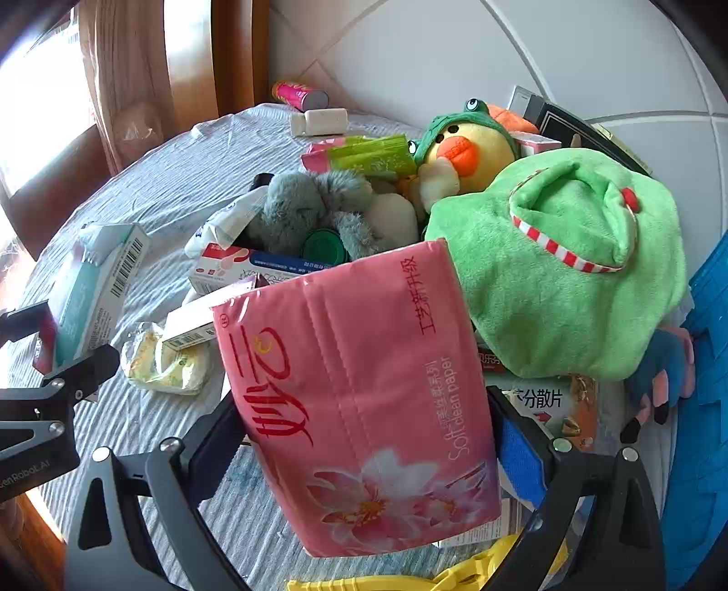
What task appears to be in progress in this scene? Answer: Picking up and sorting assorted items
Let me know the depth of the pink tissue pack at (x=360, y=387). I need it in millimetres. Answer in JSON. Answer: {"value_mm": 85}
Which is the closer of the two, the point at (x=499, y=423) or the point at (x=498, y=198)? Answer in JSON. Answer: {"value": "point at (x=499, y=423)"}
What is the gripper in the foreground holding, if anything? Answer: The gripper is holding a pink pack of tissue paper.
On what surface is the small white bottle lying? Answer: The small white bottle is lying on a wrinkled, light-coloured cloth.
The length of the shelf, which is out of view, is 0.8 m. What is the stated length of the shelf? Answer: The stated length of the shelf is 0.8 m.
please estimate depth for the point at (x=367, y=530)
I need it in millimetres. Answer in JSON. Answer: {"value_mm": 82}
